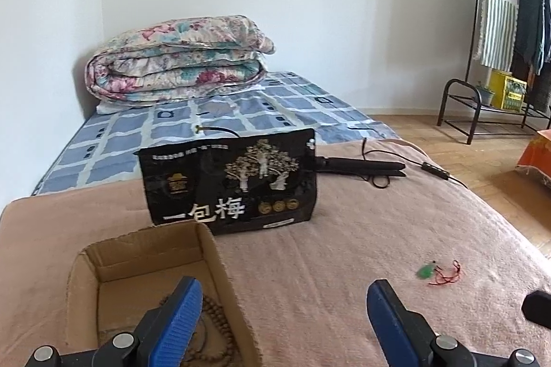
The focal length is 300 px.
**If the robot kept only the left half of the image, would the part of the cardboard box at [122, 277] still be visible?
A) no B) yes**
B) yes

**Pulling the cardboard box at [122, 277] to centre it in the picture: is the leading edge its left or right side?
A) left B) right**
B) right

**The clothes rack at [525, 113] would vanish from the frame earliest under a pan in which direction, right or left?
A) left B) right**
A) left

